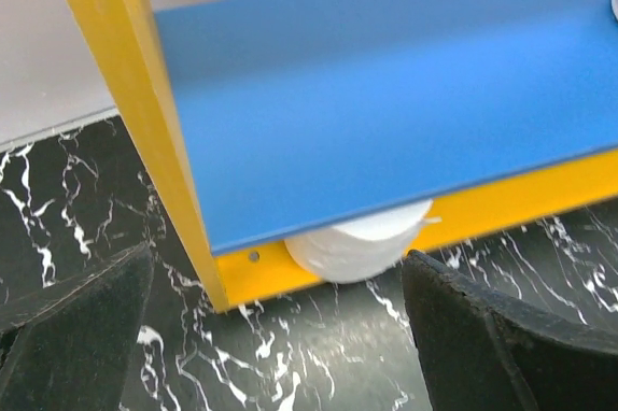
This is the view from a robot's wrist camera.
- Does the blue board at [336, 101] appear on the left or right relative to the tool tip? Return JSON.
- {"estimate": "right"}
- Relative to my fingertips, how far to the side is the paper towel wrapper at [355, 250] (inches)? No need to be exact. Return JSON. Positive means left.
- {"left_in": -2}
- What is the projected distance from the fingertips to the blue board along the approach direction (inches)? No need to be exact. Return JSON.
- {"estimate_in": 6}
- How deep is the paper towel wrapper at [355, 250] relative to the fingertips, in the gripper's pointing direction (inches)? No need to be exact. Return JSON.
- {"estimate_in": 3}
